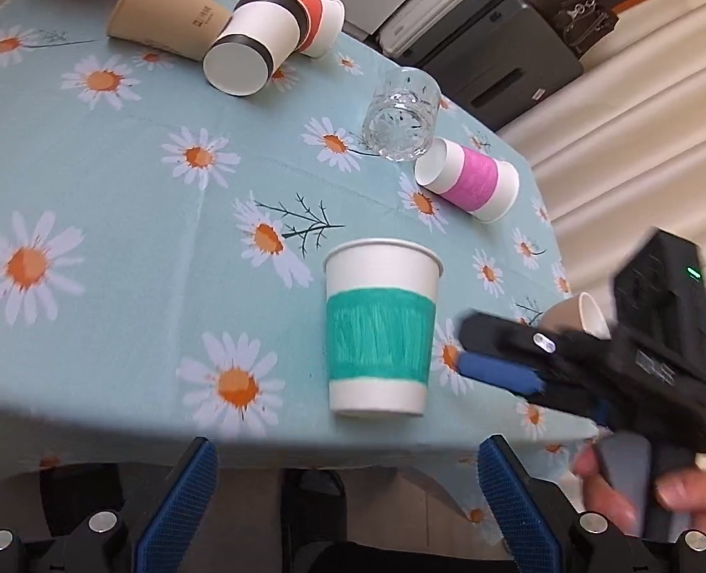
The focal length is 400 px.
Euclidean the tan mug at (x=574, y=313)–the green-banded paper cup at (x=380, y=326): 28.0 cm
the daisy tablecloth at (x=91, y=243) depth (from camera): 18.2 cm
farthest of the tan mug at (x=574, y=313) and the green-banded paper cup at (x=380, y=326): the tan mug
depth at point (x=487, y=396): 33.0 cm
